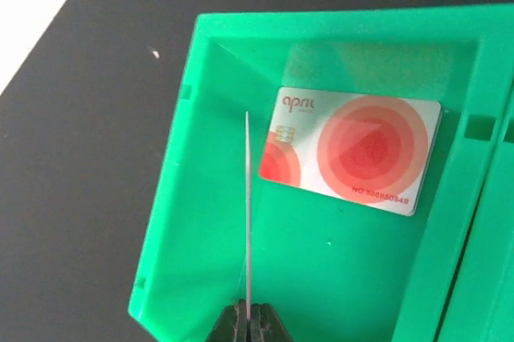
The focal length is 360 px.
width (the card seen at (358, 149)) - 2.1in
